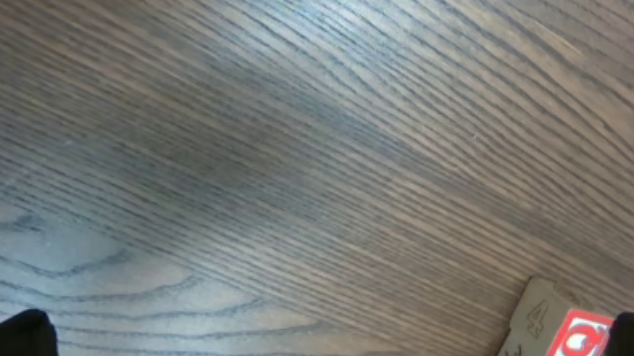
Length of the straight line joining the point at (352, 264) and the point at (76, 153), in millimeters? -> about 125mm
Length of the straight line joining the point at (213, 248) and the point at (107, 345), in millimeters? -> about 63mm
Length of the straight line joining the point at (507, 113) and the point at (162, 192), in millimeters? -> about 153mm
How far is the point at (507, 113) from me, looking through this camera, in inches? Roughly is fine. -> about 9in
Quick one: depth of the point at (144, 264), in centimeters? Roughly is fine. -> about 22cm
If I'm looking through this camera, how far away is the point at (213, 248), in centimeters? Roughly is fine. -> about 22cm
